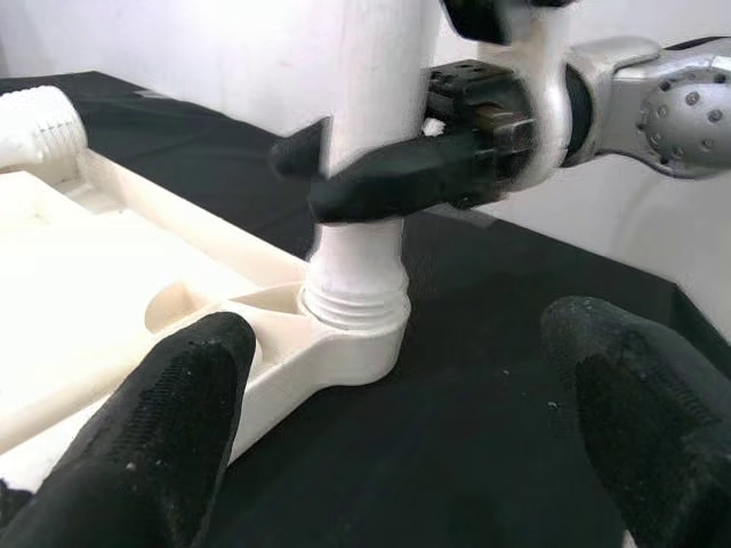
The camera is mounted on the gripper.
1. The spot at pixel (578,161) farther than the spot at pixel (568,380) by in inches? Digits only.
5.8
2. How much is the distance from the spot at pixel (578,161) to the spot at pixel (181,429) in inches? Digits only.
9.1
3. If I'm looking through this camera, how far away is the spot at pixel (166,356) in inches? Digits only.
2.9
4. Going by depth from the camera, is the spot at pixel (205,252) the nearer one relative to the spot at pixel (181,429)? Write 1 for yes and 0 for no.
0
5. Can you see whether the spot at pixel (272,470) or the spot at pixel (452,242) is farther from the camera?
spot at pixel (452,242)
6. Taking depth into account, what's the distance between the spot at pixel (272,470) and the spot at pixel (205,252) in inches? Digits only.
6.7
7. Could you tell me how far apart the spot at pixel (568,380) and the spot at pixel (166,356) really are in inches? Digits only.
2.9
